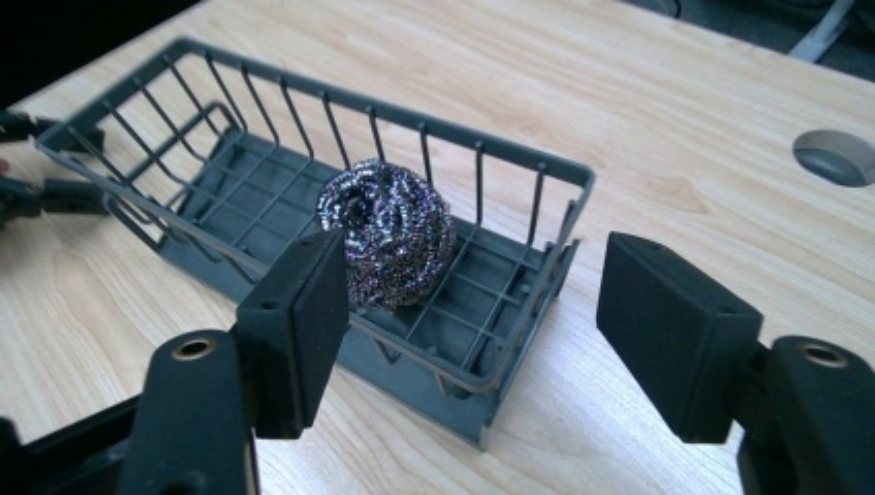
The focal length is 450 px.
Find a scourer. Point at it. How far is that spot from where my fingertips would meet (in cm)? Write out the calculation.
Where the fingertips would meet: pixel (471, 281), depth ≈ 11.2 cm
Scourer: pixel (386, 246), depth ≈ 16.0 cm
Forward = object depth − fingertip depth = 16.0 − 11.2 = 4.8 cm
Right of the fingertips ≈ -2.6 cm
Down from the fingertips ≈ -0.9 cm
Total distance = √(forward² + right² + down²) = √(4.8² + (-2.6)² + (-0.9)²) = 5.5 cm
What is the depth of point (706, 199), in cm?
27.1
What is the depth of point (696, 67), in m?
0.335
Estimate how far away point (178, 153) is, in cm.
34.5
